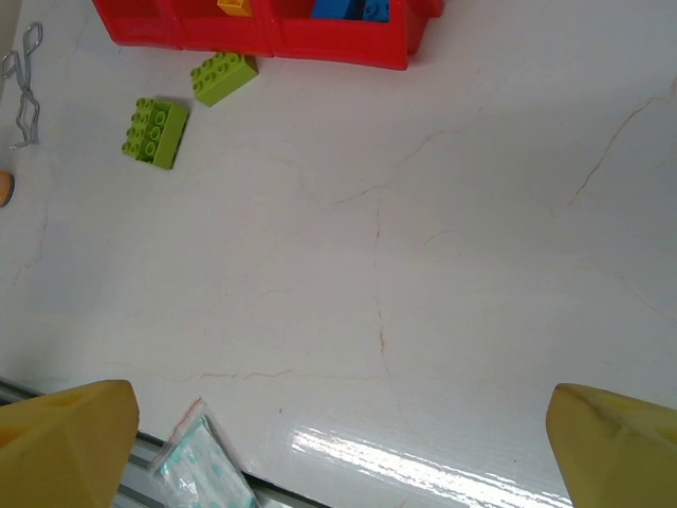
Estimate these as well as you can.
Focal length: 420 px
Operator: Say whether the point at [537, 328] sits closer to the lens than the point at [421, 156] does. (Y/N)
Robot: Y
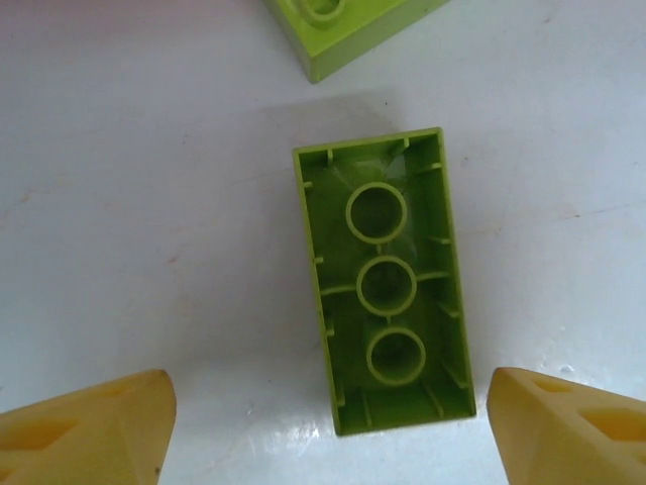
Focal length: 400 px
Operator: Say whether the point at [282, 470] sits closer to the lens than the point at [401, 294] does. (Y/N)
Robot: N
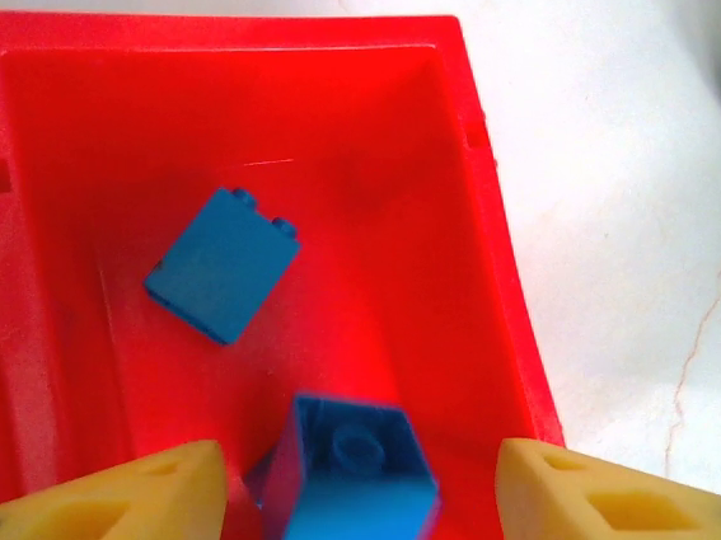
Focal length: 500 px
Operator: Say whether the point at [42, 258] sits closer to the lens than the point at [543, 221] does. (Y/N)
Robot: Y
